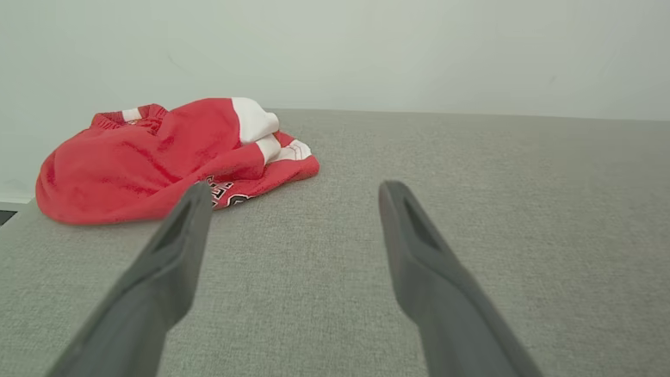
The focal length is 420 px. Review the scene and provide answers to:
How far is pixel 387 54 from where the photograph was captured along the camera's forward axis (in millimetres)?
628

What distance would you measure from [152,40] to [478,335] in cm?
67.5

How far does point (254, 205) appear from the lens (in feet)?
1.059

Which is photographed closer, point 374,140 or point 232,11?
point 374,140

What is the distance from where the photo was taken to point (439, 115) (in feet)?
1.615

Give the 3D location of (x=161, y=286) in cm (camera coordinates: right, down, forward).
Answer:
(-3.3, 1.9, 7.7)

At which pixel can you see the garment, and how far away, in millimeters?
(153, 162), 328 millimeters

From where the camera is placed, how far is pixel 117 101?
67.0 centimetres

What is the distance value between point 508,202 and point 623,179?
11.3cm

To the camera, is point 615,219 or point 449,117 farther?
point 449,117

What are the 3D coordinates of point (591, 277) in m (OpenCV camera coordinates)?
(0.156, 0.054, 0.268)

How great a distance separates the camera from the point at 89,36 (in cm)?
62.0

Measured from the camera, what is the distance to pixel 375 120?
46.5 cm

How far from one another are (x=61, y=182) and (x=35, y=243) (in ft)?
0.192

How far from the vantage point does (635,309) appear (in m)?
0.252

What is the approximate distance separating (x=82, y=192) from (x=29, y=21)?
1.569 feet

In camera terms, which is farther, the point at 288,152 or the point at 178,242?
the point at 288,152

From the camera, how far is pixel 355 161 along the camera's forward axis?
0.378 meters
